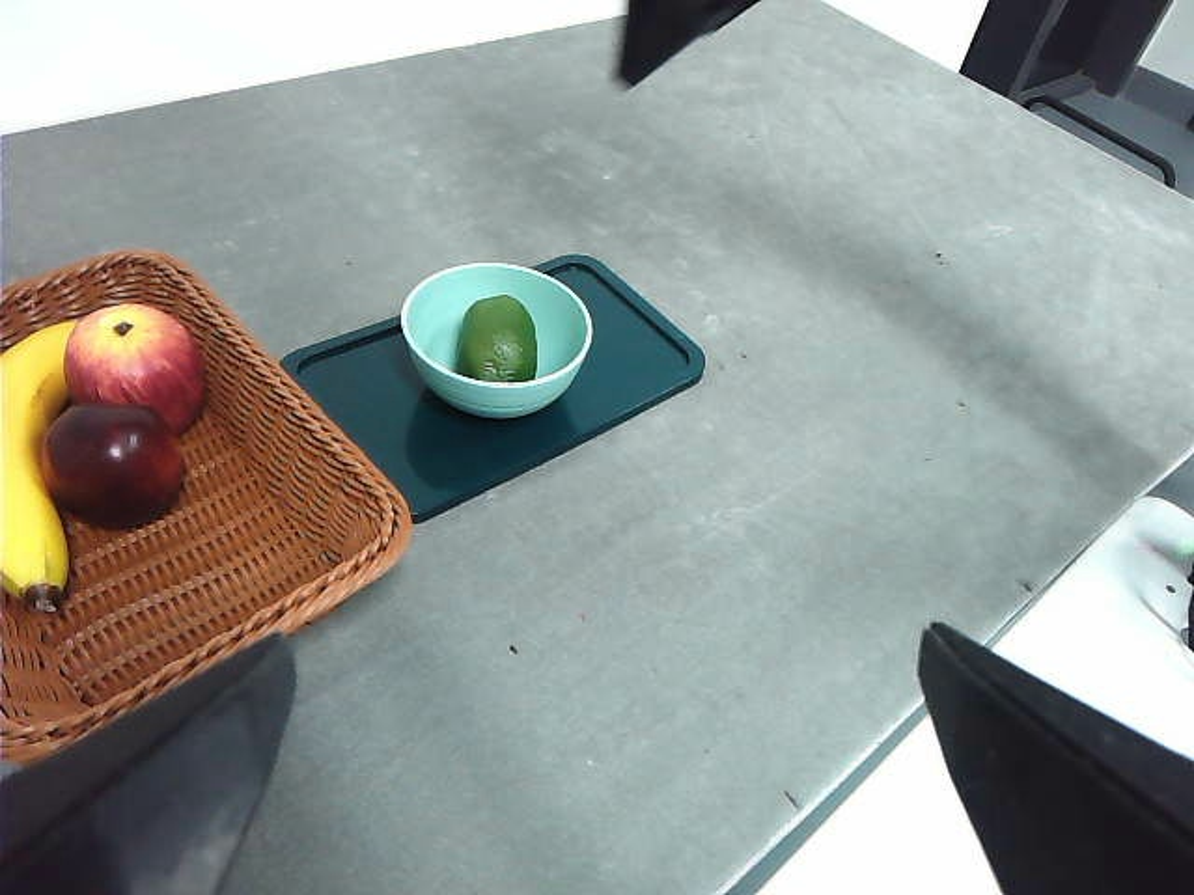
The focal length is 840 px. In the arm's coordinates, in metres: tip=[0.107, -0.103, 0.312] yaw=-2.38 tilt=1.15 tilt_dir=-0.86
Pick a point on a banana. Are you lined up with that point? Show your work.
Banana: pixel (25, 468)
Where the gripper would land if it went straight down: below the picture
Offset right in the picture ≈ -0.272 m
Offset up in the picture ≈ 0.230 m
Picture right, in the arm's axes = (cos(yaw), sin(yaw)) = (cos(-2.38), sin(-2.38)) = (-0.724, -0.690)
Picture up, in the arm's axes = (-sin(yaw), cos(yaw)) = (0.690, -0.724)
Move = offset right × picture right + offset up × picture up = -0.272 × (-0.724, -0.690) + 0.230 × (0.690, -0.724) = (0.356, 0.021) m
Target = tip + move = (0.107, -0.103) + (0.356, 0.021) = (0.463, -0.082) m
Distance to move = √(0.356² + 0.021²) = 0.357 m
Lined up (within 0.02 m)? 0.357 ≥ 0.02, so no
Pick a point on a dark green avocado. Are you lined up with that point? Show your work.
Dark green avocado: pixel (495, 338)
Where the gripper would land if it went straight down: below the picture
Offset right in the picture ≈ -0.050 m
Offset up in the picture ≈ 0.367 m
Picture right, in the arm's axes = (cos(yaw), sin(yaw)) = (cos(-2.38), sin(-2.38)) = (-0.724, -0.690)
Picture up, in the arm's axes = (-sin(yaw), cos(yaw)) = (0.690, -0.724)
Move = offset right × picture right + offset up × picture up = -0.050 × (-0.724, -0.690) + 0.367 × (0.690, -0.724) = (0.289, -0.231) m
Target = tip + move = (0.107, -0.103) + (0.289, -0.231) = (0.396, -0.334) m
Distance to move = √(0.289² + (-0.231)²) = 0.370 m
Lined up (within 0.02 m)? 0.370 ≥ 0.02, so no
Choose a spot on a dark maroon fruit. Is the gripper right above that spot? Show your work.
Dark maroon fruit: pixel (112, 465)
Where the gripper would land if it went straight down: below the picture
Offset right in the picture ≈ -0.224 m
Offset up in the picture ≈ 0.226 m
Picture right, in the arm's axes = (cos(yaw), sin(yaw)) = (cos(-2.38), sin(-2.38)) = (-0.724, -0.690)
Picture up, in the arm's axes = (-sin(yaw), cos(yaw)) = (0.690, -0.724)
Move = offset right × picture right + offset up × picture up = -0.224 × (-0.724, -0.690) + 0.226 × (0.690, -0.724) = (0.318, -0.009) m
Target = tip + move = (0.107, -0.103) + (0.318, -0.009) = (0.425, -0.112) m
Distance to move = √(0.318² + (-0.009)²) = 0.318 m
Lined up (within 0.02 m)? 0.318 ≥ 0.02, so no
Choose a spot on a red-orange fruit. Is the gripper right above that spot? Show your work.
Red-orange fruit: pixel (135, 360)
Where the gripper would land if it went straight down: below the picture
Offset right in the picture ≈ -0.232 m
Offset up in the picture ≈ 0.288 m
Picture right, in the arm's axes = (cos(yaw), sin(yaw)) = (cos(-2.38), sin(-2.38)) = (-0.724, -0.690)
Picture up, in the arm's axes = (-sin(yaw), cos(yaw)) = (0.690, -0.724)
Move = offset right × picture right + offset up × picture up = -0.232 × (-0.724, -0.690) + 0.288 × (0.690, -0.724) = (0.367, -0.048) m
Target = tip + move = (0.107, -0.103) + (0.367, -0.048) = (0.474, -0.151) m
Distance to move = √(0.367² + (-0.048)²) = 0.370 m
Lined up (within 0.02 m)? 0.370 ≥ 0.02, so no
